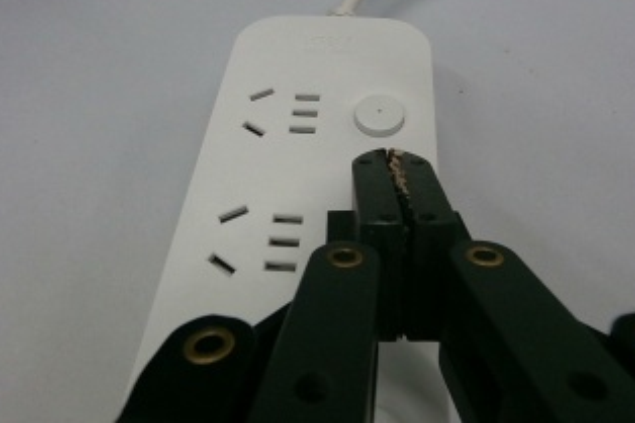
The round button at (381, 114) has a width of 0.5 inches.
